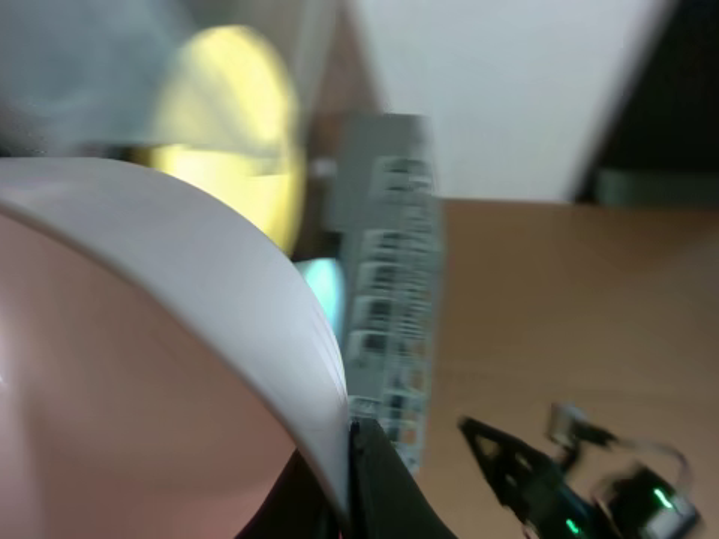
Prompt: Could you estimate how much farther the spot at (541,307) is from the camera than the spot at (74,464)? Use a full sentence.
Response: The additional distance from the camera to the spot at (541,307), beyond the spot at (74,464), is 998 millimeters.

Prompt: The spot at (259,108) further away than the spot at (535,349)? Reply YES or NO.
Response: NO

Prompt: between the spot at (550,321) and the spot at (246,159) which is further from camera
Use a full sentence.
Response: Out of the spot at (550,321) and the spot at (246,159), the one further from the camera is the spot at (550,321).

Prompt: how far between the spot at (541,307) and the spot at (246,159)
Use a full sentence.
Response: The actual distance between the spot at (541,307) and the spot at (246,159) is close to 920 millimeters.

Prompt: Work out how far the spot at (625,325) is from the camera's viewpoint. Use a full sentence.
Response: The depth of the spot at (625,325) is 1085 millimeters.

